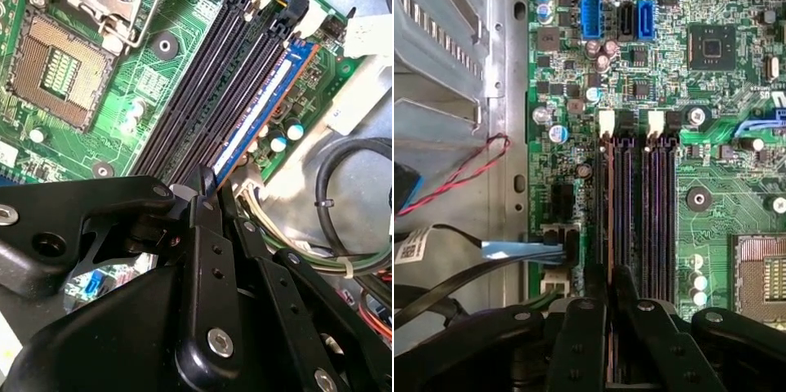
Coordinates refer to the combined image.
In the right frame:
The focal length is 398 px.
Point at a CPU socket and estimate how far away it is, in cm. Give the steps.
Pixel: (774, 276)
Endpoints: (777, 236), (777, 321)
Apparent span = 321 - 236 = 85 px
Actual span ≈ 4.1 cm
Depth = focal length × actual span / apparent span = 398 × 4.1 / 85 = 19.2 cm
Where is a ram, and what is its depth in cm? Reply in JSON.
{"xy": [608, 212], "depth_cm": 17.8}
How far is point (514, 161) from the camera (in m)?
0.193
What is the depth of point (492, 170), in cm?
19.5
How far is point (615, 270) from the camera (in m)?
0.159
